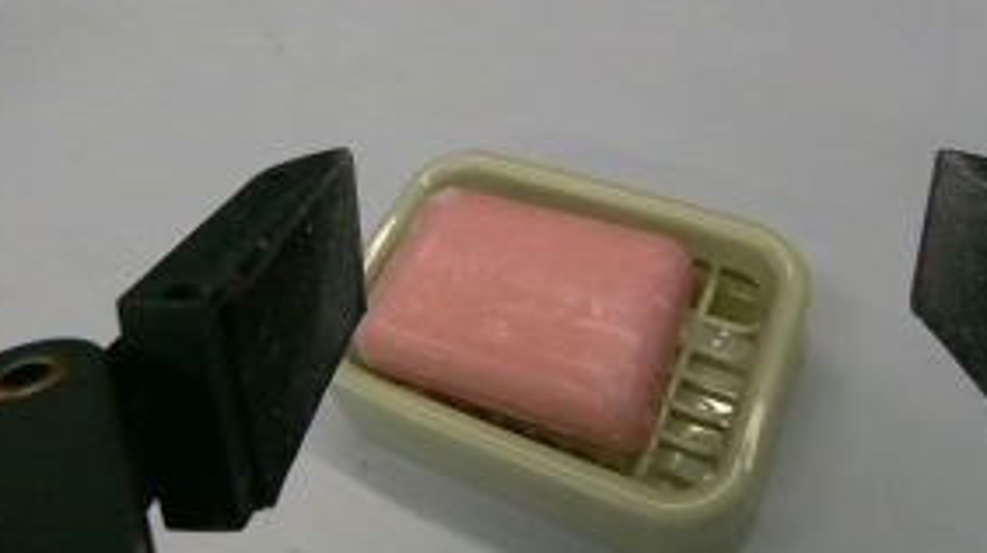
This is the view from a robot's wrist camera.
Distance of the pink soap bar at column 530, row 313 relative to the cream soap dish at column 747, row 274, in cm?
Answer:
~6.3 cm
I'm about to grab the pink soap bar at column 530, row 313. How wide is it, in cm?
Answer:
The pink soap bar at column 530, row 313: about 5.2 cm.
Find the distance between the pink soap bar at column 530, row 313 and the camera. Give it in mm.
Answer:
188 mm from the camera.
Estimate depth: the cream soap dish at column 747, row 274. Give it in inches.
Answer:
The depth is 8.3 in.
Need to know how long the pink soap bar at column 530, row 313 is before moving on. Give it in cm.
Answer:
That's around 7.6 cm.
